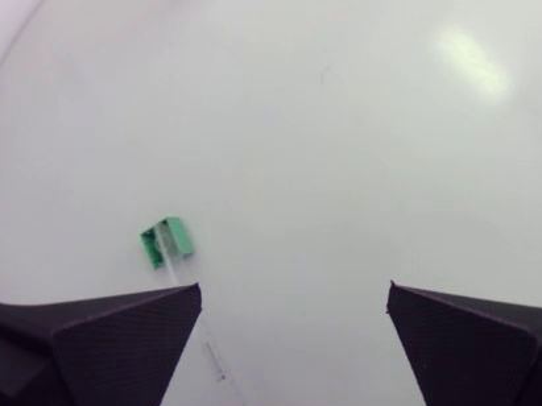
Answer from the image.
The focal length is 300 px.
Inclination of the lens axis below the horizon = 76 degrees
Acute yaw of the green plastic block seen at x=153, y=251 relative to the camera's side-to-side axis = 70 degrees
